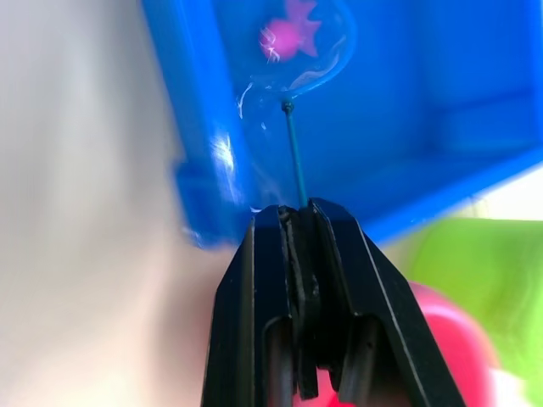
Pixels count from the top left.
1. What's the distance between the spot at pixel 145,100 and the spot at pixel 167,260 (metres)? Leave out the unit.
0.080
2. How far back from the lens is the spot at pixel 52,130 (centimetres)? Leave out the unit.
14.6
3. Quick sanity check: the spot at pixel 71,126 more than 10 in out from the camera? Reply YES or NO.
NO.
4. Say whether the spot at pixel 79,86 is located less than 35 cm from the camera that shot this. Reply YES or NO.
YES.
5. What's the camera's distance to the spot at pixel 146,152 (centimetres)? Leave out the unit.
16.2
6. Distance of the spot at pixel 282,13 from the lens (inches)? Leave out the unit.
6.4
